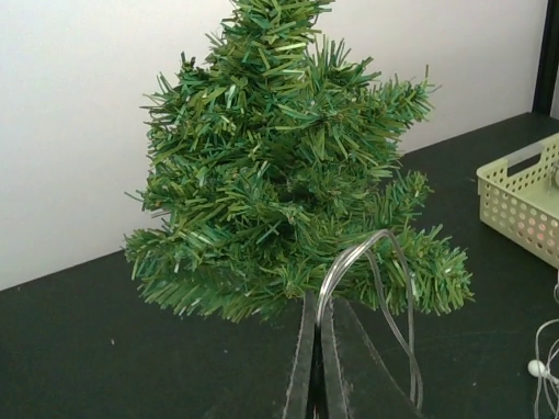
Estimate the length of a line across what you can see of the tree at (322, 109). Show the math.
True span ≈ 18.8 cm
Edges: (151, 116), (429, 105)
Span in pixels = √((429 − 151)² + (116 − 105)²) = 278 px
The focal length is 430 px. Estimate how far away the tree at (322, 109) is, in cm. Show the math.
Depth = focal length × true span ÷ span in pixels = 430 × 18.8 ÷ 278 = 29.1 cm
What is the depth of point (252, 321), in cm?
53.3
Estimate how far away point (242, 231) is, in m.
0.27
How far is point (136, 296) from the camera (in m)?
0.60
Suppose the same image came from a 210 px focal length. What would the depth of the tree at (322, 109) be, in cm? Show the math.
Depth = focal length × true span ÷ span in pixels = 210 × 18.8 ÷ 278 = 14.2 cm
